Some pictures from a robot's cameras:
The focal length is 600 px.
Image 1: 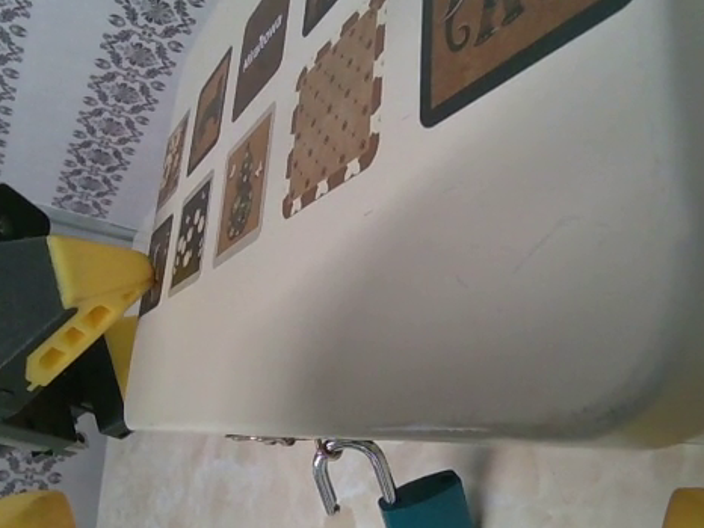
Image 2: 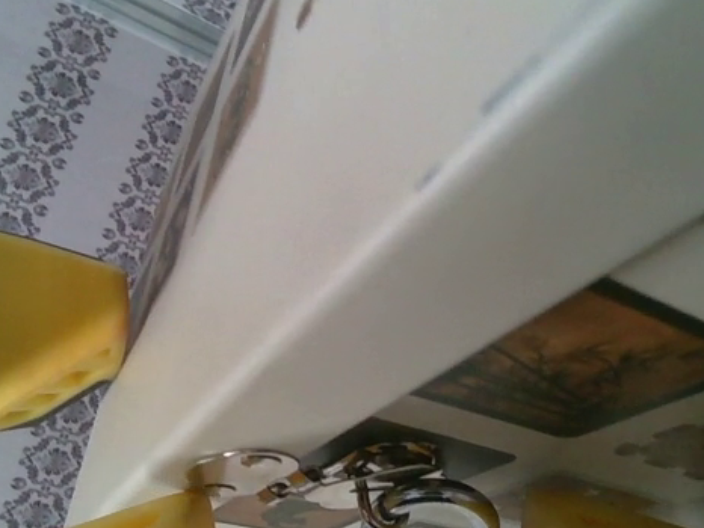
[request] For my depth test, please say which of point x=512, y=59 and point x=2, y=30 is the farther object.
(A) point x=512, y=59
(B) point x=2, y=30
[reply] B
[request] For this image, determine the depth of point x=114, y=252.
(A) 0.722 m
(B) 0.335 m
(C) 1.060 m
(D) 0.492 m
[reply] A
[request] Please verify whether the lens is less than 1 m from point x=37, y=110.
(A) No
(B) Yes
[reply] B
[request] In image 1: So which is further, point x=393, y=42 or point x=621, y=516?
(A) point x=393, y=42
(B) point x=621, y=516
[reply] B
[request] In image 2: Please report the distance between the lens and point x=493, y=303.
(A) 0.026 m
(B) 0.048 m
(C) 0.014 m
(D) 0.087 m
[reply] B
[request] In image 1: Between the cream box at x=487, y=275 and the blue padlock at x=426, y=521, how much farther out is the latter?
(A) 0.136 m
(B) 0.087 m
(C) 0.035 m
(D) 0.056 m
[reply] B
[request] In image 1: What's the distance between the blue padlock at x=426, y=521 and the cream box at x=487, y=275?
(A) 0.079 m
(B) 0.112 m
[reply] B
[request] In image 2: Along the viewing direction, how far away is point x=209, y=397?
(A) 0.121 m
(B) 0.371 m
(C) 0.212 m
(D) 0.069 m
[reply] D
